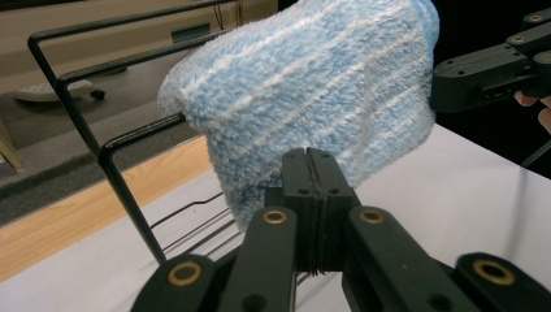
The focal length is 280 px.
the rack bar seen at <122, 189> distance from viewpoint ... 4 inches
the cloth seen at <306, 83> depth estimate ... 4 inches
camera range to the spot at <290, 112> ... 4 inches
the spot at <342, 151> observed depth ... 5 inches
